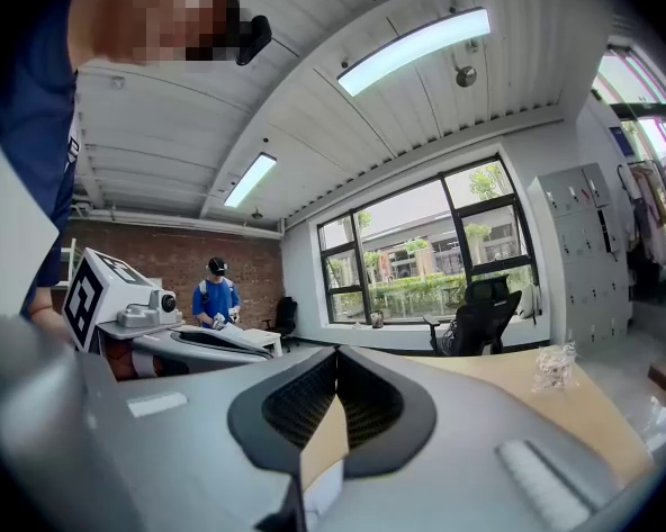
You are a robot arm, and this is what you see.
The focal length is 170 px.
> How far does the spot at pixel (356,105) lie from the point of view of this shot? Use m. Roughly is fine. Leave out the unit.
1.28
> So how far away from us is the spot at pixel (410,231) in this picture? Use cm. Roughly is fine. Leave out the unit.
252
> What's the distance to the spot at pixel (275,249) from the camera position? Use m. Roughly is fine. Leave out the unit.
3.99
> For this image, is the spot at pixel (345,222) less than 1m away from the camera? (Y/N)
N
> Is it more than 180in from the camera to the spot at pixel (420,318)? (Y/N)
N
